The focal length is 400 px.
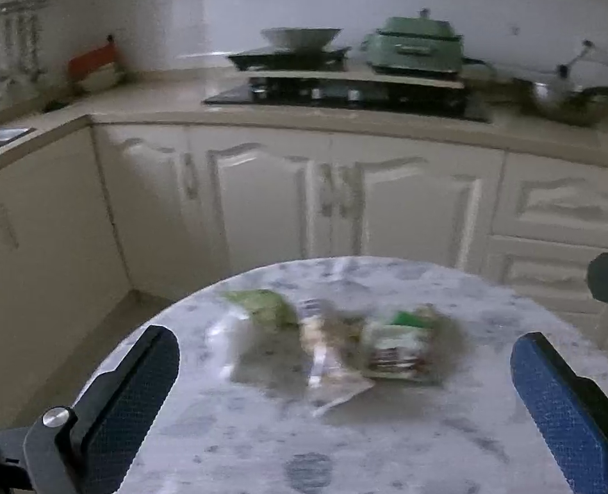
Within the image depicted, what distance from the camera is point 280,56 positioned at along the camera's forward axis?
3.278ft

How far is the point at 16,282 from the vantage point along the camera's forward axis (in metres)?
0.880

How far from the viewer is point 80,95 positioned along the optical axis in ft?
4.694

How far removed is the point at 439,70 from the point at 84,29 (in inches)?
60.84

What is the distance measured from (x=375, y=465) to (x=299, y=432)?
0.198ft

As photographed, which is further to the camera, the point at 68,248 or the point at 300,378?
the point at 68,248

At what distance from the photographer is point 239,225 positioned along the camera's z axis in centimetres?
114.8

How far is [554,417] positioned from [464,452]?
208 mm

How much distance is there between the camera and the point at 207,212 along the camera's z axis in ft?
3.794

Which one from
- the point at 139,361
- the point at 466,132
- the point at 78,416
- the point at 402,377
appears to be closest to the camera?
the point at 78,416

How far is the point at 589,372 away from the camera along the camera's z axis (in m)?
0.286

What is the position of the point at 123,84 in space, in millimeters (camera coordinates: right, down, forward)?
(-802, -679, 1543)

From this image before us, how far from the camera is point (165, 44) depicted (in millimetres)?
1461

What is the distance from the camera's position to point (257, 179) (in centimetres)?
105.9

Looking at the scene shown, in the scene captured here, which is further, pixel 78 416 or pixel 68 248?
pixel 68 248

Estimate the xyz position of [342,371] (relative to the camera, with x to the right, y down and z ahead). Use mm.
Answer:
(30, 105, 328)

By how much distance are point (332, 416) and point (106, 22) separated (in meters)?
1.877

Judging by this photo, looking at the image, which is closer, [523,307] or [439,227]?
[523,307]

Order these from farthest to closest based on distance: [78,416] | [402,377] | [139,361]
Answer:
[402,377], [139,361], [78,416]

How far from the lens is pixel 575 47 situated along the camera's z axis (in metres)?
1.037

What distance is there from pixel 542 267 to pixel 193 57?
1.453 m

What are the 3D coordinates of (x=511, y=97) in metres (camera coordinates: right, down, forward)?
(0.576, -0.416, 0.977)

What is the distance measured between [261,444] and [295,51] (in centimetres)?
98.9
